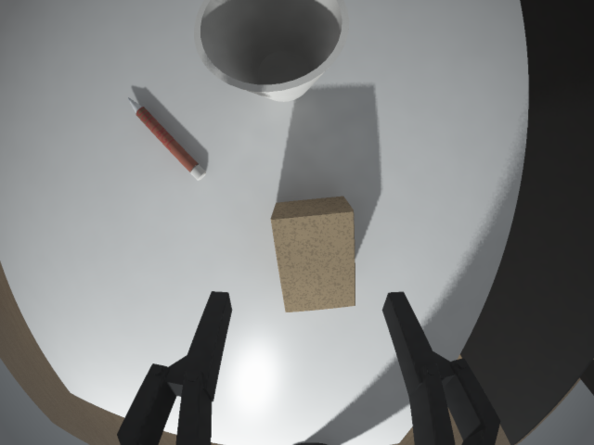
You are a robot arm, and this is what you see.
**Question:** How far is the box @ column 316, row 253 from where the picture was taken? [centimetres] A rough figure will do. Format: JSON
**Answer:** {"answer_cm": 18}

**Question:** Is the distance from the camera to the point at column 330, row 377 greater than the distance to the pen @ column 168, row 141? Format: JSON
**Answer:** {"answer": true}

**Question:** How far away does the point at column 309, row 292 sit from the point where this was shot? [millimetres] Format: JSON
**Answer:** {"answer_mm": 193}

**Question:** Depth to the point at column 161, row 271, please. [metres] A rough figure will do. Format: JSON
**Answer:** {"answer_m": 0.24}

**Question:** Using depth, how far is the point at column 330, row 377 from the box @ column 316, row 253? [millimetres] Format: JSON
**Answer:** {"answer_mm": 208}

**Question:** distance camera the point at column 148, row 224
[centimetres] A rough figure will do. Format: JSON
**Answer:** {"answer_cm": 22}

